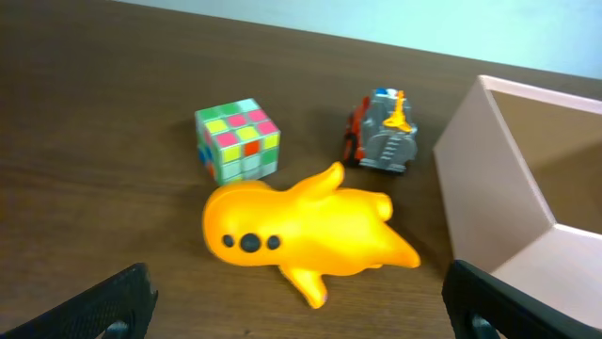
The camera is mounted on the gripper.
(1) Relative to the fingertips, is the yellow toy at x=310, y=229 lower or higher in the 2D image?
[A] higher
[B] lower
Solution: A
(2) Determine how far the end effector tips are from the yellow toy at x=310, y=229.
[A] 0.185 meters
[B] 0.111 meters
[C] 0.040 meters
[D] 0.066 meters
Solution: B
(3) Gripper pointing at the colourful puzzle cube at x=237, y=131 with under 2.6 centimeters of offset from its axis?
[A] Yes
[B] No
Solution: B
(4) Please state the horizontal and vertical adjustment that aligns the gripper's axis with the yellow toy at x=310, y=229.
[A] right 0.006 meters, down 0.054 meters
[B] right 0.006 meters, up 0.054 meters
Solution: A
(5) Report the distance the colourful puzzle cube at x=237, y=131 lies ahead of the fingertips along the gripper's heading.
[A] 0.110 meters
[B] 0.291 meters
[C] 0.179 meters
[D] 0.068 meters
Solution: C
